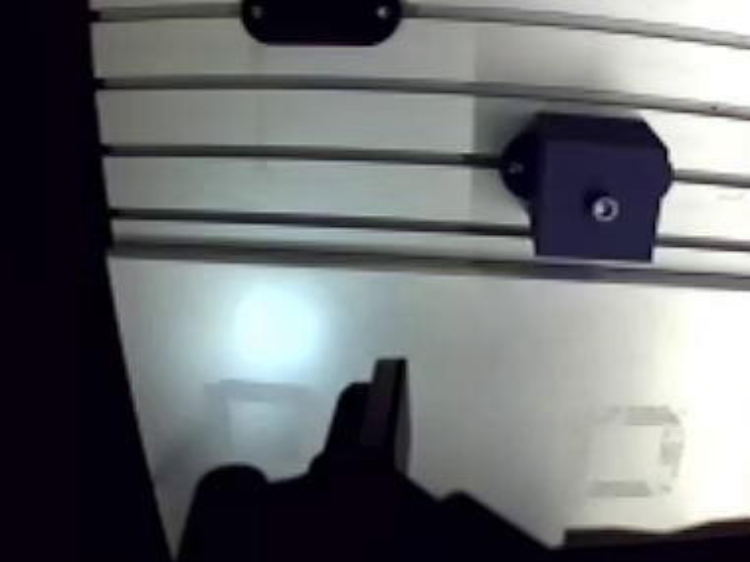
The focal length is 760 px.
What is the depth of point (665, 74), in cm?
48.1
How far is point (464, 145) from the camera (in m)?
0.506
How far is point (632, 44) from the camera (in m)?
0.472
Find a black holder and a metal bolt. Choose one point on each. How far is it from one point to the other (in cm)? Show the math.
Black holder: pixel (582, 165), depth ≈ 43.9 cm
Metal bolt: pixel (602, 206), depth ≈ 44.8 cm
Gap across the image ≈ 2.7 cm
Depth gap = 44.8 − 43.9 = 0.9 cm
Total distance = √(gap across the image² + depth gap²) = √(2.7² + 0.9²) = 2.8 cm
